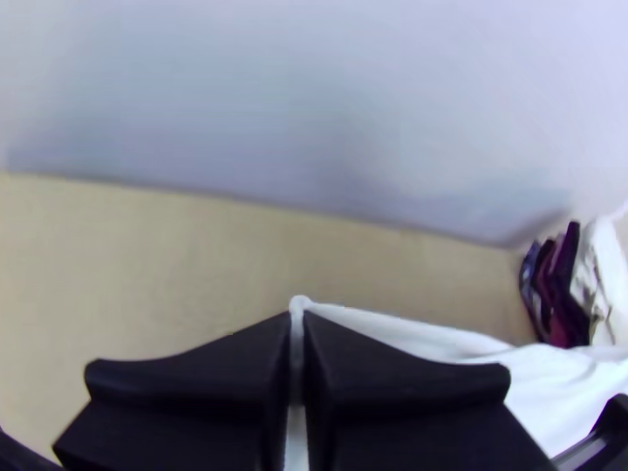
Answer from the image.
please estimate depth for the point at 419,106 29.4 cm.
The point at 119,321 is how far from the camera? 22.7 cm.
By what amount is the point at 325,292 deeper than the point at 139,98? 9.0 cm.
distance from camera to the point at 89,49? 17.1 cm.
need distance the point at 124,294 to the point at 139,98 19.2 cm.
how far away is the point at 419,106 from the point at 325,292 23.0 cm.
Give me the range from the camera to the point at 124,294. 23.9 cm.
What is the distance between the camera and the point at 365,138? 33.5 cm.
